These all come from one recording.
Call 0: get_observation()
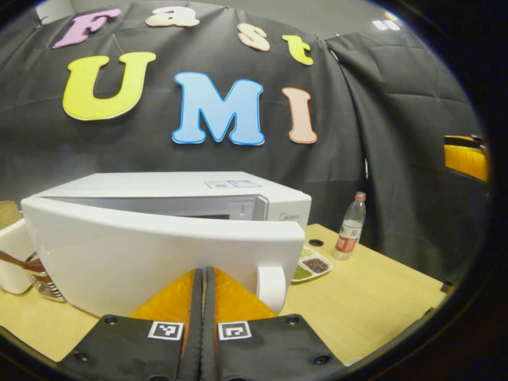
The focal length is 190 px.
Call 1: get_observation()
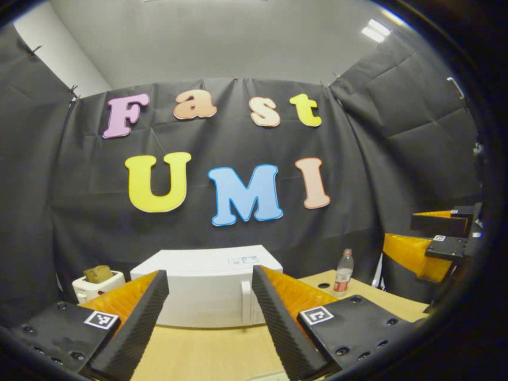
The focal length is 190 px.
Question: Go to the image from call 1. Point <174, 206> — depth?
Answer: 0.855 metres

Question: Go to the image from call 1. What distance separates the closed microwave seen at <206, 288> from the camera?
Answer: 0.446 metres

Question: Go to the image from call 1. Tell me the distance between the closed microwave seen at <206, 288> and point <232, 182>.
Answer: 0.626 metres

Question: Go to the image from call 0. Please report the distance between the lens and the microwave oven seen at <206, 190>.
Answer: 0.273 metres

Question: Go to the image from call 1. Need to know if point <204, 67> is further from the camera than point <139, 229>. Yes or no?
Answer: Yes

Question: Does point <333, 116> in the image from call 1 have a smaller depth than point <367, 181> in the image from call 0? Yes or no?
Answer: No

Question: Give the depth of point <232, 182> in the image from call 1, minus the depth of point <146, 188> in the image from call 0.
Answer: 0.708 metres

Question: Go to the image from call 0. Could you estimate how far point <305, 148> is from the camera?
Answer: 0.850 metres

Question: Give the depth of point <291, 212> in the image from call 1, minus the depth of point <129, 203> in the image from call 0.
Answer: 0.801 metres

